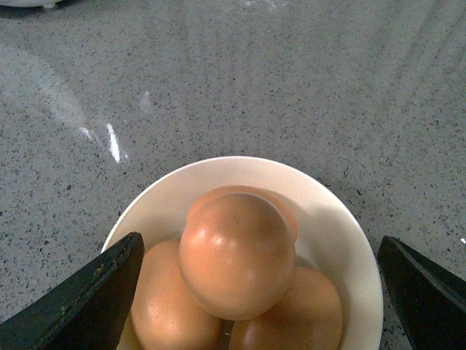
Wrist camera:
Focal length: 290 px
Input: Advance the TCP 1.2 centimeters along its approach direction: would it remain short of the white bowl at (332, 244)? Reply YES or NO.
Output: YES.
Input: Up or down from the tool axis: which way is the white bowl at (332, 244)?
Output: Down.
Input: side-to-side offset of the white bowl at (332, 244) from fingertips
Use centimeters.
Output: 3.9 centimeters to the right.
